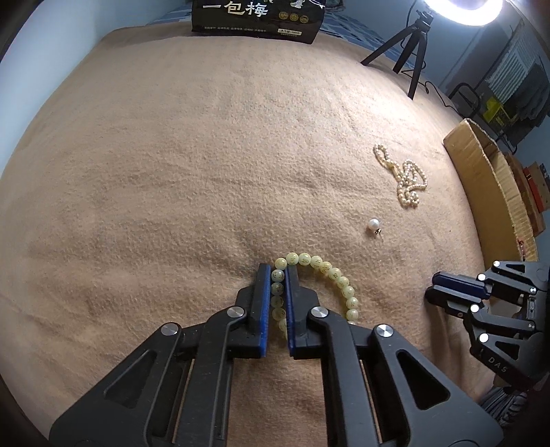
Q1. Which would the camera see as farther away: point [232, 355] or the tan blanket at [171, 189]? Reply in plain English.
A1. Comparing point [232, 355] with the tan blanket at [171, 189], the object at greater depth is the tan blanket at [171, 189].

Q2. If you measured from the camera, would point [195, 345] or point [389, 221] be closer? Reply in plain English.
A2. Between point [195, 345] and point [389, 221], the one that comes first in depth is point [195, 345].

Q3. Depth reading at point [229, 168]? Reply in plain English.
A3. From the lens, point [229, 168] is about 143 millimeters away.

